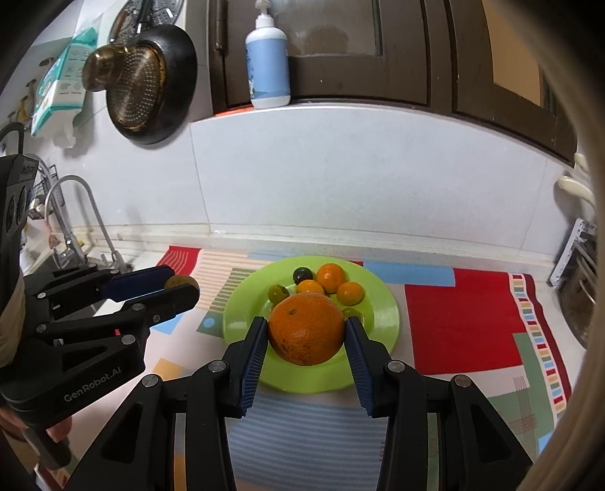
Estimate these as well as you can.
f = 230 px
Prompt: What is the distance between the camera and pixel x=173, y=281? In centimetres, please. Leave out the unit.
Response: 15.2

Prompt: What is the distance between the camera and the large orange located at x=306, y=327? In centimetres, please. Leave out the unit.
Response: 10.4

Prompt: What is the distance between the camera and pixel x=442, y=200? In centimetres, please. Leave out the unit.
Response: 29.2

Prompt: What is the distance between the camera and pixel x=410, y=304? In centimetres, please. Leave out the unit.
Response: 29.9

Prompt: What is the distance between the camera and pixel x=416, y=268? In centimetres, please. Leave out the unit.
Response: 34.1

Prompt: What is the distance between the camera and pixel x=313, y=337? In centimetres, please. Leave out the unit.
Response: 10.2

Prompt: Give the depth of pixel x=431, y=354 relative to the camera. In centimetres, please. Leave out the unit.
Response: 23.3

